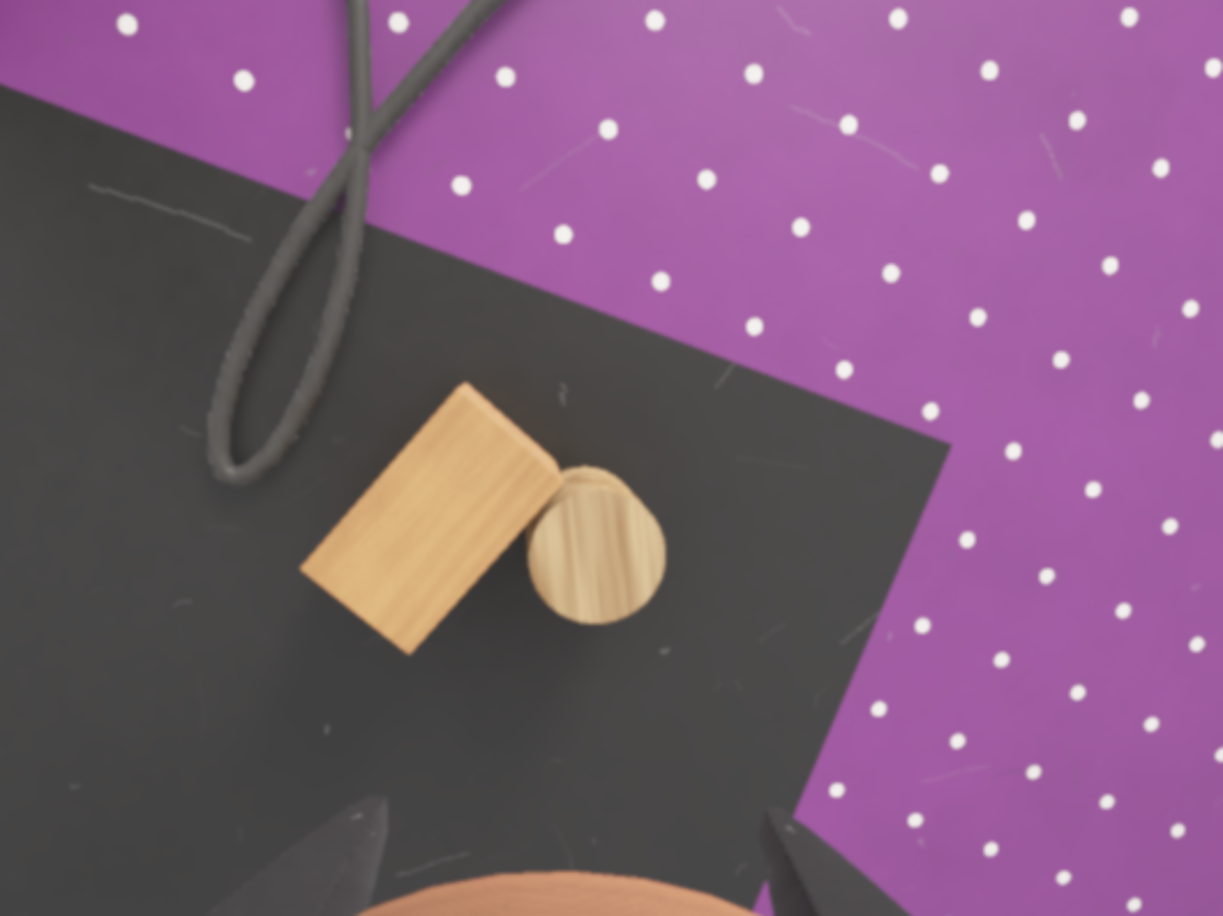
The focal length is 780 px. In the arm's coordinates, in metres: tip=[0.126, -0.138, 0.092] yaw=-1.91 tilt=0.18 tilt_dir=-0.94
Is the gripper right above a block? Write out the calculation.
Block: at (434, 520)
Spot straight below the gripper: (544, 618)
Offset right in the picture ≈ -0.032 m
Offset up in the picture ≈ 0.042 m
Picture right, in the arm's axes = (cos(yaw), sin(yaw)) = (cos(-1.91), sin(-1.91)) = (-0.333, -0.943)
Picture up, in the arm's axes = (-sin(yaw), cos(yaw)) = (0.943, -0.333)
Move = offset right · picture right + offset up · picture up = -0.032 · (-0.333, -0.943) + 0.042 · (0.943, -0.333) = (0.050, 0.016) m
Goal = tip + move = (0.126, -0.138) + (0.050, 0.016) = (0.176, -0.122) m
Distance to move = √(0.050² + 0.016²) = 0.052 m
Lined up (within 0.02 m)? 0.052 ≥ 0.02, so no
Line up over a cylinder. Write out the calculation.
Cylinder: at (594, 547)
Spot straight below the gripper: (544, 618)
Offset right in the picture ≈ 0.010 m
Offset up in the picture ≈ 0.034 m
Picture right, in the arm's axes = (cos(yaw), sin(yaw)) = (cos(-1.91), sin(-1.91)) = (-0.333, -0.943)
Picture up, in the arm's axes = (-sin(yaw), cos(yaw)) = (0.943, -0.333)
Move = offset right · picture right + offset up · picture up = 0.010 · (-0.333, -0.943) + 0.034 · (0.943, -0.333) = (0.029, -0.021) m
Goal = tip + move = (0.126, -0.138) + (0.029, -0.021) = (0.155, -0.159) m
Distance to move = √(0.029² + (-0.021)²) = 0.036 m
Lined up before moving (within 0.02 m)? 0.036 ≥ 0.02, so no
